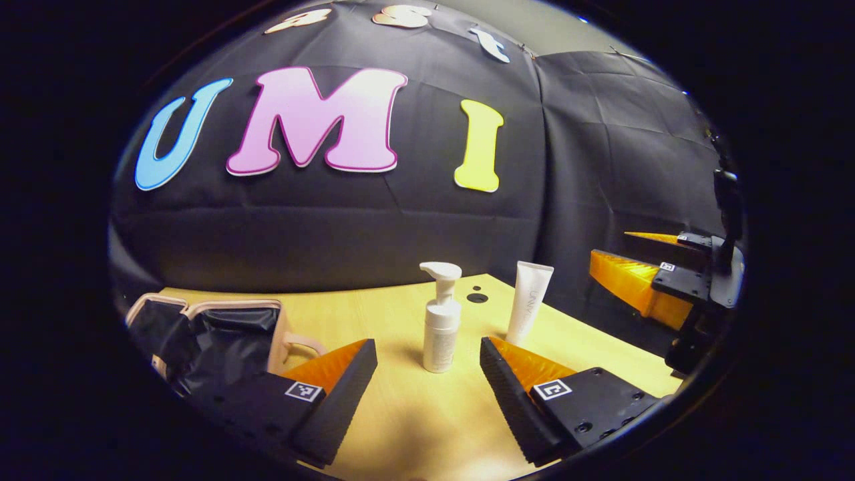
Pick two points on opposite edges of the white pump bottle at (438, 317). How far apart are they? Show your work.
Physical span ≈ 4.0 cm
Edge pixels: (425, 317), (459, 317)
Span in the image = 459 - 425 = 34 px
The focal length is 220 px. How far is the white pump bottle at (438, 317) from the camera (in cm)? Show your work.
Depth = focal length · physical span / span in the image = 220 · 4.0 / 34 = 25.9 cm
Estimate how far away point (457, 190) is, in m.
0.54
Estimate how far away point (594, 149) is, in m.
0.56
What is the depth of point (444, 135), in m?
0.46
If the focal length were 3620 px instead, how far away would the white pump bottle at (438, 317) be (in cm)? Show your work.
Depth = focal length · physical span / span in the image = 3620 · 4.0 / 34 = 425.9 cm
